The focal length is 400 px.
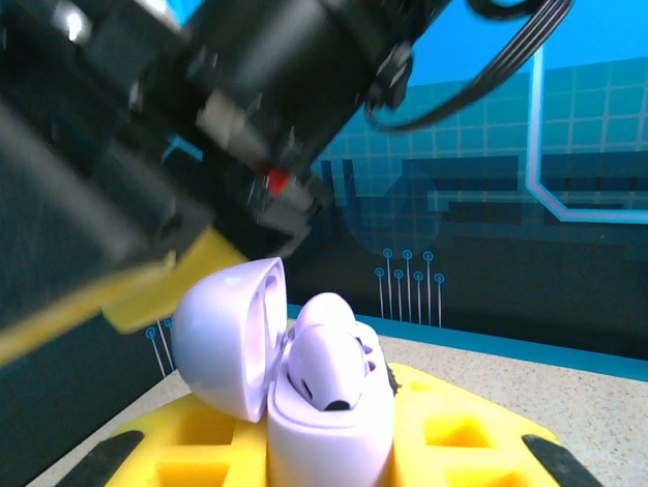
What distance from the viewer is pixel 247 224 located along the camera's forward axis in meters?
0.16

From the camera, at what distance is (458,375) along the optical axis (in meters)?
0.58

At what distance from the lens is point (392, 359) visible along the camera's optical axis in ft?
2.11

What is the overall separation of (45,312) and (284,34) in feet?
0.26

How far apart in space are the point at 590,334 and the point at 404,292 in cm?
29.3

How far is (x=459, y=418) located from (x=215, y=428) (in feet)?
0.13

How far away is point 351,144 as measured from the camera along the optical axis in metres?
0.69

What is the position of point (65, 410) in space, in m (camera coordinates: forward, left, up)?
(0.532, 0.344, -0.223)

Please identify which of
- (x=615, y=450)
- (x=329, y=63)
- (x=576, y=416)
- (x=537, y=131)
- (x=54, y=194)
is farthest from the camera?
(x=537, y=131)

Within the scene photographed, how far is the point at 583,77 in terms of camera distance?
50.2 centimetres

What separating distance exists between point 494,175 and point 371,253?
25.3cm

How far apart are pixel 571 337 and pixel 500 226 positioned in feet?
0.67

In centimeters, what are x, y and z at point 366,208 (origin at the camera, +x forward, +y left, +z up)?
(71.5, -7.6, 6.1)

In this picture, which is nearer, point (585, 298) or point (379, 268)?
point (585, 298)

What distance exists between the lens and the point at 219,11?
10.0 centimetres

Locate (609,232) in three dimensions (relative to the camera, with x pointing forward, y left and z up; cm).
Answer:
(54.5, -39.0, 1.5)

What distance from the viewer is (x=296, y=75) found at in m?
0.10

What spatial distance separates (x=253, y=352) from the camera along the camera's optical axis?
2.52 inches

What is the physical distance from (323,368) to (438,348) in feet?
2.10

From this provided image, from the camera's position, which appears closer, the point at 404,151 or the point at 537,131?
the point at 537,131

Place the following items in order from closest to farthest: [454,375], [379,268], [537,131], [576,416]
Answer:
[576,416] → [537,131] → [454,375] → [379,268]

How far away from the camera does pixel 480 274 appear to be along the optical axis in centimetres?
65.4

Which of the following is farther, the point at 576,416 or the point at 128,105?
the point at 576,416
